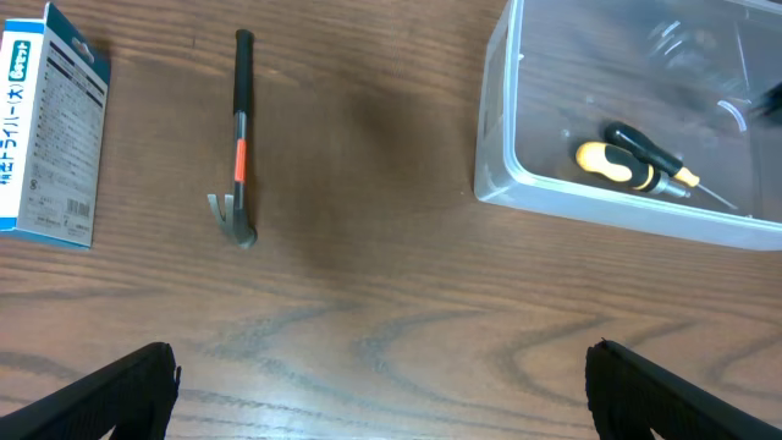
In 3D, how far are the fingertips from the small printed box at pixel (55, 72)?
29.7 centimetres.
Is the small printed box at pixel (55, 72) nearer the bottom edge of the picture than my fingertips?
No.
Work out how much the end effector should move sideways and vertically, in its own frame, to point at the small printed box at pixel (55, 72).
Left: 21.8 centimetres and up: 4.7 centimetres.
